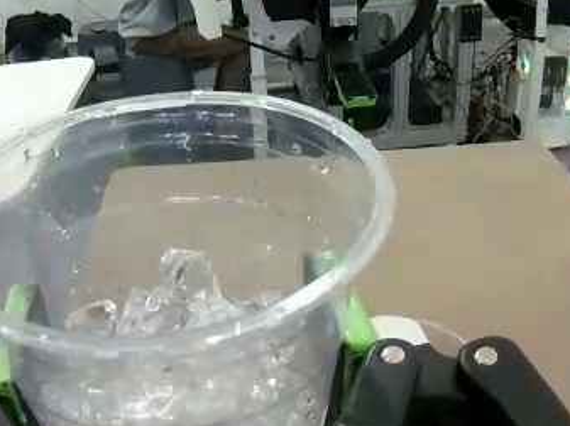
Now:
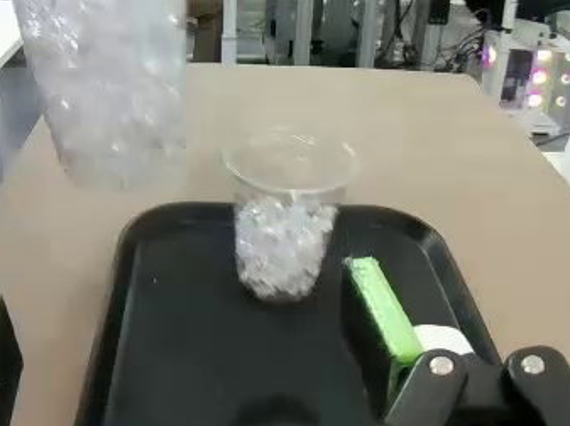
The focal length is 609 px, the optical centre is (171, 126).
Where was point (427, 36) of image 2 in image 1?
[461, 54]
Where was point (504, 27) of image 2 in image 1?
[538, 36]
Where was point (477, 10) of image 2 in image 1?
[507, 19]
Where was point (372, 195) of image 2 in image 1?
[467, 332]
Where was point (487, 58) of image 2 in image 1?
[522, 68]
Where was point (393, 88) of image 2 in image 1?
[463, 171]
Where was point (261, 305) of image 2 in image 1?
out of view
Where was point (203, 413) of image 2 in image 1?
out of view
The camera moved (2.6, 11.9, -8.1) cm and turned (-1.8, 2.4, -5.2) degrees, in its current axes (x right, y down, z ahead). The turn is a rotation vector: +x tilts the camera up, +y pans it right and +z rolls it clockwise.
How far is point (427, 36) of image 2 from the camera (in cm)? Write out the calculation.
In image 1: (461, 54)
Lens distortion: too large to triangulate
Depth: about 235.2 cm
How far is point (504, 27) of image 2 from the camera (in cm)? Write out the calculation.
In image 1: (538, 36)
Lens distortion: too large to triangulate
Depth: about 235.2 cm
